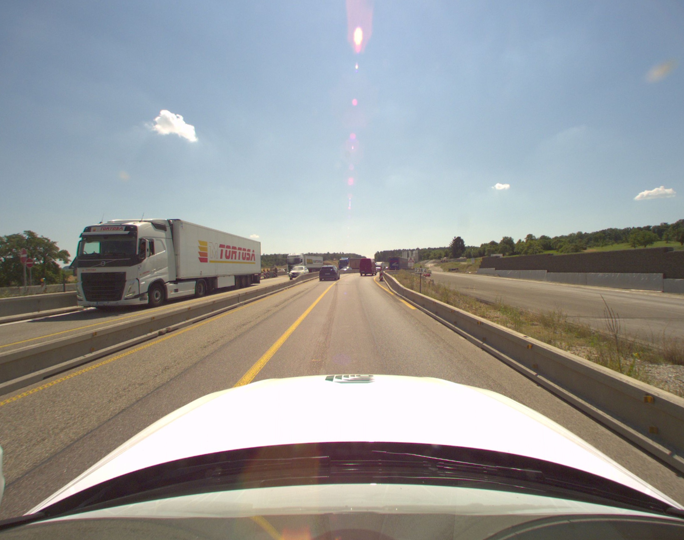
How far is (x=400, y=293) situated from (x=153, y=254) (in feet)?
36.2

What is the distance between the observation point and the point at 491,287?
3688 centimetres

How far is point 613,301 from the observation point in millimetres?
23923

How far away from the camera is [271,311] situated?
9.96 m

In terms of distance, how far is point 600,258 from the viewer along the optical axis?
4204 centimetres

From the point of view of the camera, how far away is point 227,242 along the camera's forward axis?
20.3m

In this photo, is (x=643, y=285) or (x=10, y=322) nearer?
(x=10, y=322)

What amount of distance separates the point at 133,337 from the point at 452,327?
701 centimetres

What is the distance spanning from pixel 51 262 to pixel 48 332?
224 feet

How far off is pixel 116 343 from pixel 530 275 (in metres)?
67.8

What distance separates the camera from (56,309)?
1164 centimetres

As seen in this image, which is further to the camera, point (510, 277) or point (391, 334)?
point (510, 277)

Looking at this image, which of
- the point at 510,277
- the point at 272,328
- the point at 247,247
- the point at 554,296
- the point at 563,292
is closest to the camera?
the point at 272,328

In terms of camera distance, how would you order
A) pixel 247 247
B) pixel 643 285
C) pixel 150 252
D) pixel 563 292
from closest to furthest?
pixel 150 252 → pixel 247 247 → pixel 563 292 → pixel 643 285

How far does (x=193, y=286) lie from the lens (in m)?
15.8

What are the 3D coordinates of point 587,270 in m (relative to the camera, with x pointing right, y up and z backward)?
(37.52, -0.11, -44.52)

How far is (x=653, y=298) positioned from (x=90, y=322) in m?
40.0

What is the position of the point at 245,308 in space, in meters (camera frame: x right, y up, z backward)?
(-3.64, -1.43, -11.19)

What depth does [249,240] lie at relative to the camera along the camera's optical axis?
2483cm

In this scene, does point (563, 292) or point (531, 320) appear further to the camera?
point (563, 292)

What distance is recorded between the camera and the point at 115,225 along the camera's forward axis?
41.9 ft

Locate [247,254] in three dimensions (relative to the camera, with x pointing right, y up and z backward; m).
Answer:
(-7.77, 1.29, -24.27)

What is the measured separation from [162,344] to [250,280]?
19527mm
